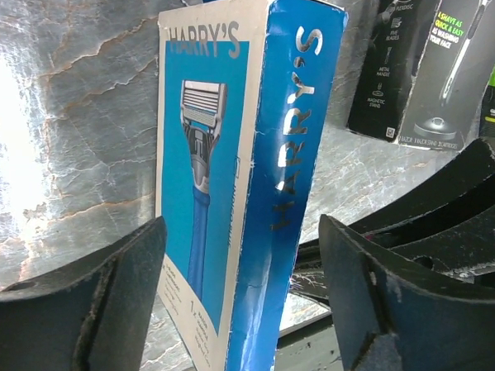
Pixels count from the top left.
Operator: The gripper tips — how far from the box near column 437, row 38?
Options: 0.42 m | 0.20 m
Robot: 0.20 m
